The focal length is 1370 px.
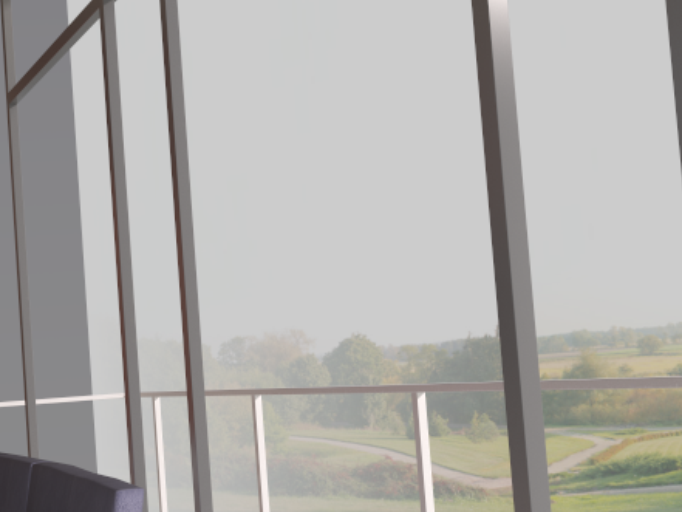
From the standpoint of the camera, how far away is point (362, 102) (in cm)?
2370

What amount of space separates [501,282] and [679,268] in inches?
814

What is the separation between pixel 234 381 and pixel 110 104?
65.6ft

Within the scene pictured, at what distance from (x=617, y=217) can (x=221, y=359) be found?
7.11m

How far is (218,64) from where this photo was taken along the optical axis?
24400 millimetres

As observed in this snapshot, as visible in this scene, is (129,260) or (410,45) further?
(410,45)

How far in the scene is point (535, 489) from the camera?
2.16 meters

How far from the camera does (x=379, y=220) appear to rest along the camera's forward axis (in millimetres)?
23515

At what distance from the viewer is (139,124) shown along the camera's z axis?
24.7 m

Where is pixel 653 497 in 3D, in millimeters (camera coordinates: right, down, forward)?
(4886, 3806, 22150)

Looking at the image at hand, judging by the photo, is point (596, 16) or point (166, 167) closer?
point (596, 16)

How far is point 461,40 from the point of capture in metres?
23.3

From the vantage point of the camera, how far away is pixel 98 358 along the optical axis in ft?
81.0

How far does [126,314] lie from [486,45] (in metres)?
2.21

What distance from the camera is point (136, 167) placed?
24703mm

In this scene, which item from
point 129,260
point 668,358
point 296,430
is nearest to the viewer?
point 129,260

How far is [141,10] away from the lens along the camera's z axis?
24854mm

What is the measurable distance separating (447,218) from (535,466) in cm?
2113

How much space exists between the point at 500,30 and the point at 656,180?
2075 cm

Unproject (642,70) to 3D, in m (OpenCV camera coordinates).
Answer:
(4.77, -2.96, 22.56)

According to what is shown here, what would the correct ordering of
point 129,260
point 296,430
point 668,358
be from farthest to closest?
point 296,430
point 668,358
point 129,260

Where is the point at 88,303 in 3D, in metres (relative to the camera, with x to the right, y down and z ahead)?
(-4.61, 0.88, 24.81)

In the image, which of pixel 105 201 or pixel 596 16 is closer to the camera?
pixel 596 16
